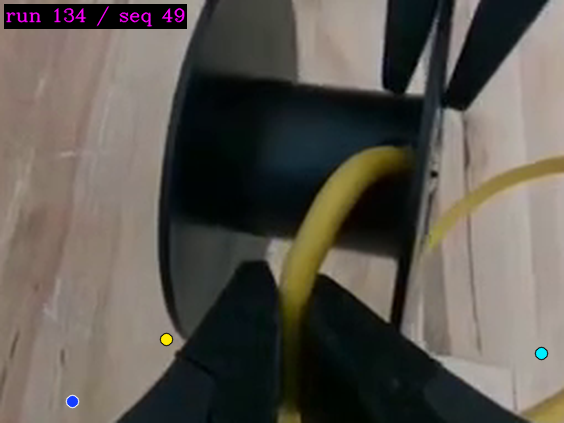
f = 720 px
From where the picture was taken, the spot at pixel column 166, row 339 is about eight inches away.
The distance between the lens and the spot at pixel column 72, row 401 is eight inches.
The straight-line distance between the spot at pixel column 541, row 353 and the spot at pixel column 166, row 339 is five inches.
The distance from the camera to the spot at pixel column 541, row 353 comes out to ten inches.
